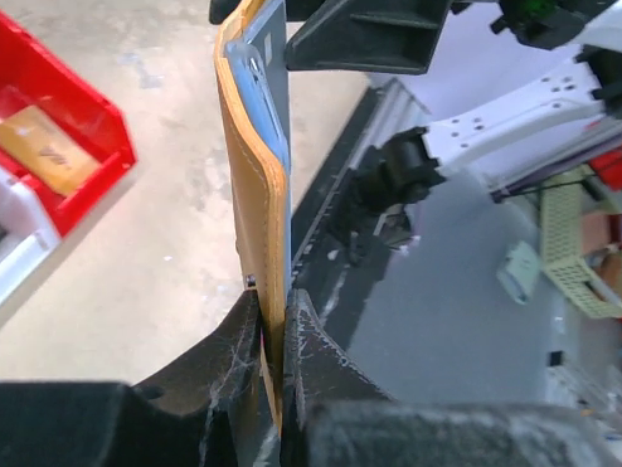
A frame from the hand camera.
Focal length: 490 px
the spot at pixel column 301, row 166 range from camera: 70.4cm
the spot at pixel column 559, row 395 distance from the spot at pixel column 52, row 458: 99.3cm
the spot at pixel column 335, row 248 depth value: 68.0cm
